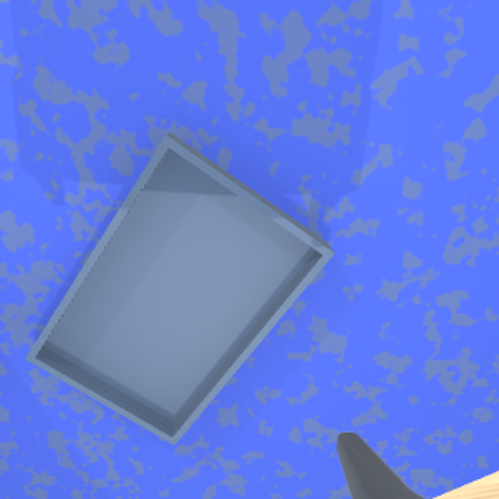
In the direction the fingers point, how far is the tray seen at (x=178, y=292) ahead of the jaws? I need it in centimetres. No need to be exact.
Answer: Roughly 9 cm.
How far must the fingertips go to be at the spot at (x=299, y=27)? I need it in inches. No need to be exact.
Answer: approx 6 in
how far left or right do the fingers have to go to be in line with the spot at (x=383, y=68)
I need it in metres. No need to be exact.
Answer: Looks like 0.08 m to the right.
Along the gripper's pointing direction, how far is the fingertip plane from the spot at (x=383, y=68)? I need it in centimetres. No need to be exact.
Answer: 9 cm ahead.
